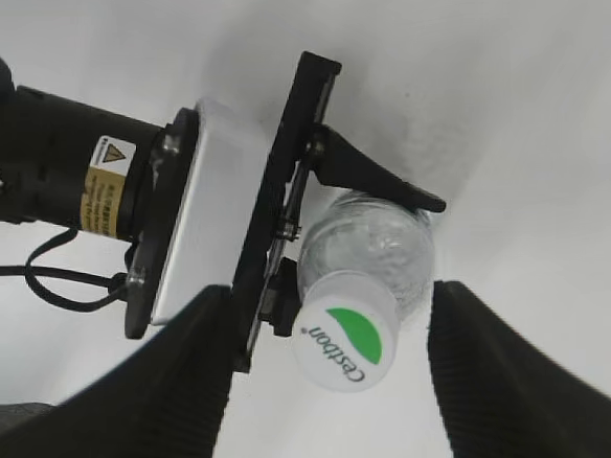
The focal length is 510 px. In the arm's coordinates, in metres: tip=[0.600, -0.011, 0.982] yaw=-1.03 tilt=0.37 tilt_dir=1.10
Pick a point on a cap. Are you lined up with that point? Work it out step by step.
Cap: at (347, 345)
Where the gripper would land: (356, 278)
Offset right in the picture ≈ -0.002 m
Offset up in the picture ≈ -0.019 m
Picture right, in the arm's axes = (cos(yaw), sin(yaw)) = (cos(-1.03), sin(-1.03)) = (0.515, -0.857)
Picture up, in the arm's axes = (-sin(yaw), cos(yaw)) = (0.857, 0.515)
Move = offset right * picture right + offset up * picture up = -0.002 * (0.515, -0.857) + (-0.019) * (0.857, 0.515) = (-0.017, -0.008) m
Goal = tip + move = (0.600, -0.011) + (-0.017, -0.008) = (0.583, -0.019) m
Length of the move = sqrt((-0.017)^2 + (-0.008)^2) = 0.019 m
Lined up (within 0.02 m)? 0.019 < 0.02, so yes
